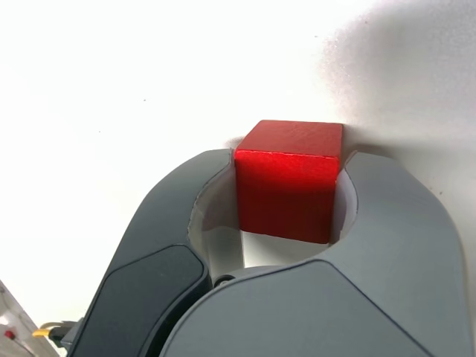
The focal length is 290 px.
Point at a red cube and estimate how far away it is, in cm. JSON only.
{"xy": [288, 189], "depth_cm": 11.1}
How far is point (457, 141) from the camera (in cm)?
12.2
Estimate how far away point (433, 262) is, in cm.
6.2
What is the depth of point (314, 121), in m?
0.137
